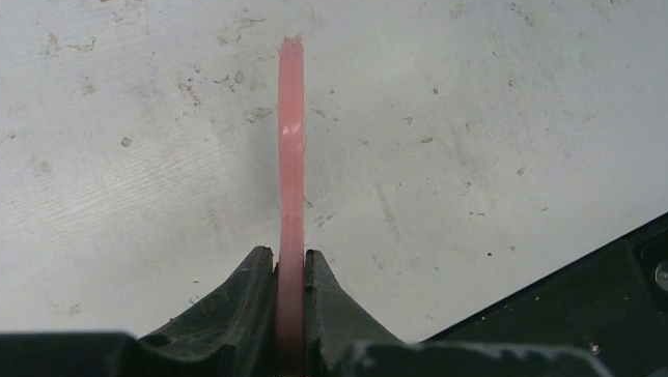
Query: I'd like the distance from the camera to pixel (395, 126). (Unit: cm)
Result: 38.9
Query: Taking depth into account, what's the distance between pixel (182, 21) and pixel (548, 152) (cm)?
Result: 34.2
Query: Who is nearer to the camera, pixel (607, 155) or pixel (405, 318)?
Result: pixel (405, 318)
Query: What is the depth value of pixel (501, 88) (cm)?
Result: 42.3
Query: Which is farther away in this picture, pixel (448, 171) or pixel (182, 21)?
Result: pixel (448, 171)
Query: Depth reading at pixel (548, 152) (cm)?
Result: 43.1
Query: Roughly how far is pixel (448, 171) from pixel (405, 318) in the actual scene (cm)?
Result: 13.2
